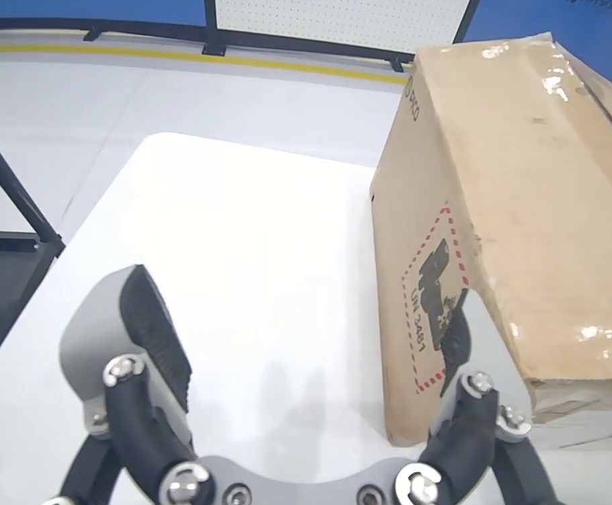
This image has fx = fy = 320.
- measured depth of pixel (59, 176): 122.2 centimeters
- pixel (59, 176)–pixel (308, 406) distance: 143.4 centimeters
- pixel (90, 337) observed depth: 7.5 centimeters
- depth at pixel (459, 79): 24.6 centimeters
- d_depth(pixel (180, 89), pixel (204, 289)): 142.6 centimeters
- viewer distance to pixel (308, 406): 24.6 centimeters
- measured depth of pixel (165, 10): 185.8 centimeters
